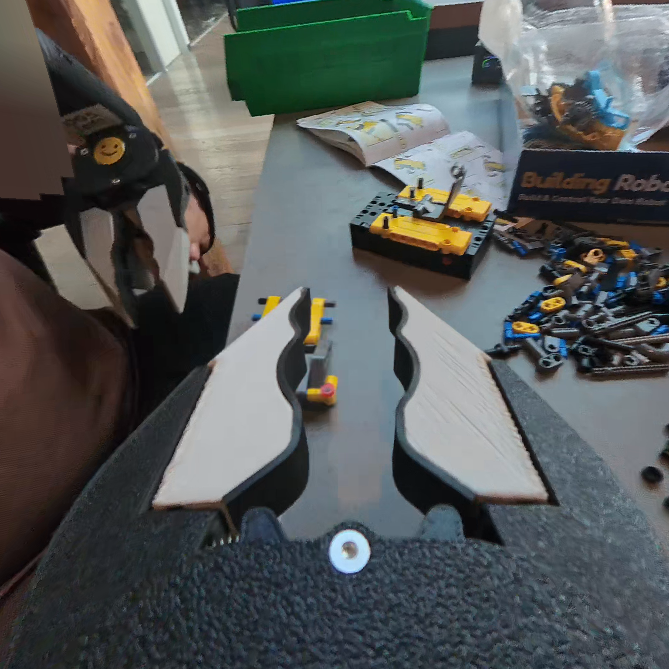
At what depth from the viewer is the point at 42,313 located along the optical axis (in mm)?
305

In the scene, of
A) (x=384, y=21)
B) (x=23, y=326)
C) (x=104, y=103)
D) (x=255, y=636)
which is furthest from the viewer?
(x=384, y=21)

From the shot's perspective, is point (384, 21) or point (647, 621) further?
point (384, 21)

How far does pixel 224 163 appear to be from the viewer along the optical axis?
210.0cm

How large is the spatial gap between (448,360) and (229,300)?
1.318ft

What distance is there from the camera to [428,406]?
0.081 metres

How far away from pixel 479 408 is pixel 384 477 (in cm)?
11.5

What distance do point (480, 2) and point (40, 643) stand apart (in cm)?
88.3

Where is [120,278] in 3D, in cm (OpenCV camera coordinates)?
(-15.7, -4.2, 26.9)

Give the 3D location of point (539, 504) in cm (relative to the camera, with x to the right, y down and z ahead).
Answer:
(3.7, 3.0, 6.1)

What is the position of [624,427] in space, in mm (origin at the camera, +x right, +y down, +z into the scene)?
(154, 49, 178)

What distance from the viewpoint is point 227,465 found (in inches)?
2.75

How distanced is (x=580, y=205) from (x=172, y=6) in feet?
18.828

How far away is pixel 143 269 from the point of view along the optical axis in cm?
31.1

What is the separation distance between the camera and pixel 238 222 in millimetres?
1658

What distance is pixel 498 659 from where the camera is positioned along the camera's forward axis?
0.042m

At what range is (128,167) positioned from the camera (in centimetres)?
28.0

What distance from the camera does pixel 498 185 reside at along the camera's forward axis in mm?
340

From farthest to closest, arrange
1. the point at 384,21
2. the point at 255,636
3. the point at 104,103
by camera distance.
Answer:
1. the point at 384,21
2. the point at 104,103
3. the point at 255,636

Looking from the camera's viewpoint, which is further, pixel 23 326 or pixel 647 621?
pixel 23 326

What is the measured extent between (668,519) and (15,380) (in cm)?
39.2

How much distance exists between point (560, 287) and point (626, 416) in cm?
9.7
